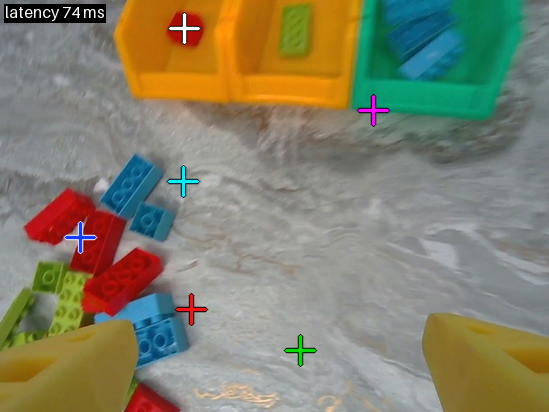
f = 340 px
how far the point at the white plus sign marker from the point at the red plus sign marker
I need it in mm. 320 millimeters.
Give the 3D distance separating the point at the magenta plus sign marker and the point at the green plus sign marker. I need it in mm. 229 millimeters.
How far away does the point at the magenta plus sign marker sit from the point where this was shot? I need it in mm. 312 millimeters.
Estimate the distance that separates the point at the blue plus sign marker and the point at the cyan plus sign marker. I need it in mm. 119 millimeters.
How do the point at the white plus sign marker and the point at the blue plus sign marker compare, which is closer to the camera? The point at the blue plus sign marker.
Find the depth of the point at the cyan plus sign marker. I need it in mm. 364 millimeters.
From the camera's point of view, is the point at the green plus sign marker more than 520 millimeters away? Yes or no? No.
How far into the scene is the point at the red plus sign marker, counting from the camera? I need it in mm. 323 millimeters.
